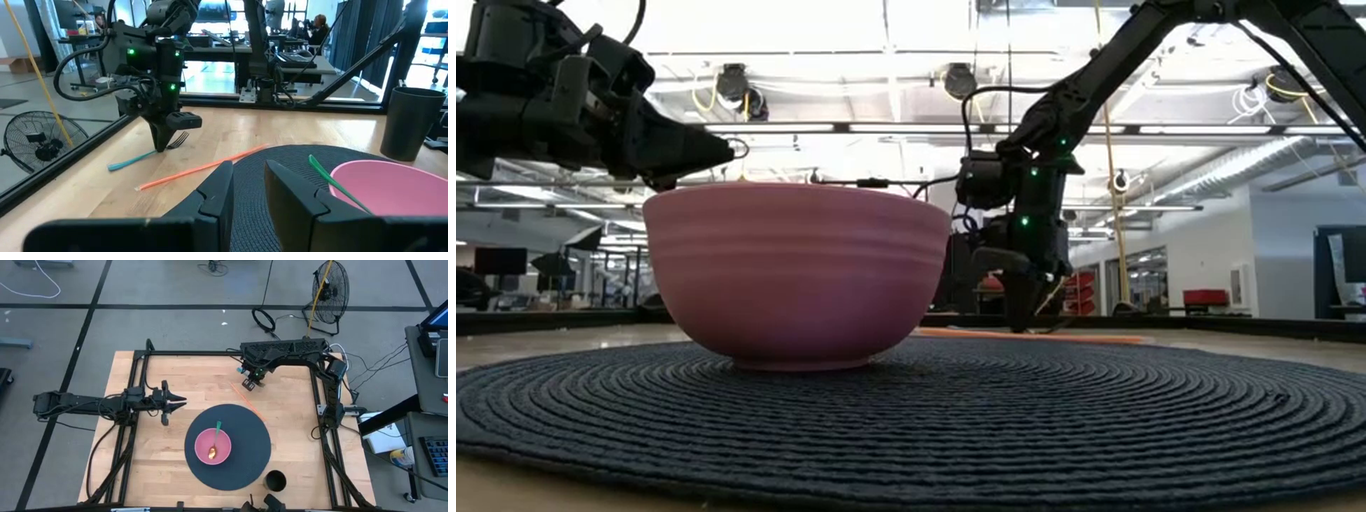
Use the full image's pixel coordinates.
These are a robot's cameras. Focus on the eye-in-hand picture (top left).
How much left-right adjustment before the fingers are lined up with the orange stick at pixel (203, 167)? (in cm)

left: 5 cm

